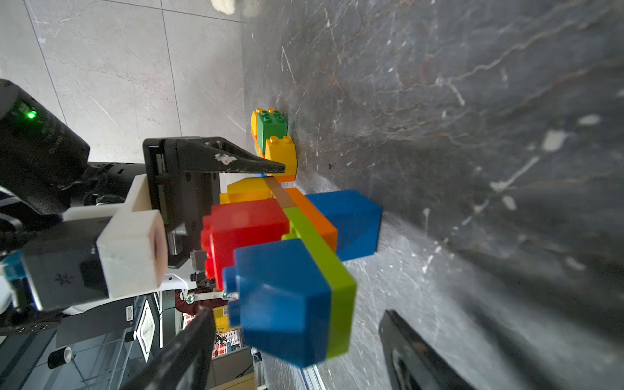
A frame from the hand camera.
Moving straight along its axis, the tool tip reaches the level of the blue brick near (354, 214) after 5 cm.
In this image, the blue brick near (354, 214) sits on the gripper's right.
